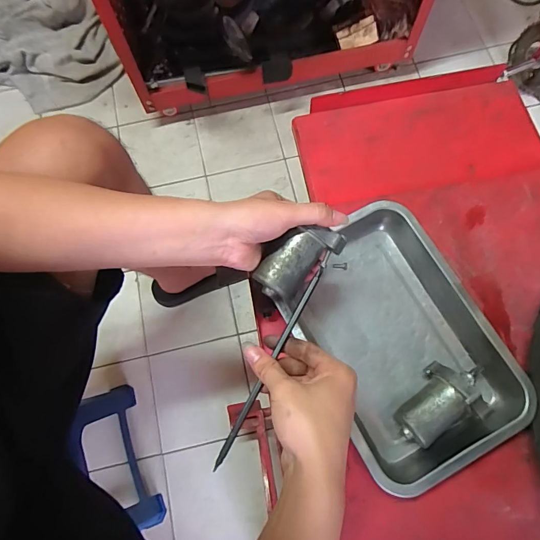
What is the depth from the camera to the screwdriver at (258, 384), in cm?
37.1
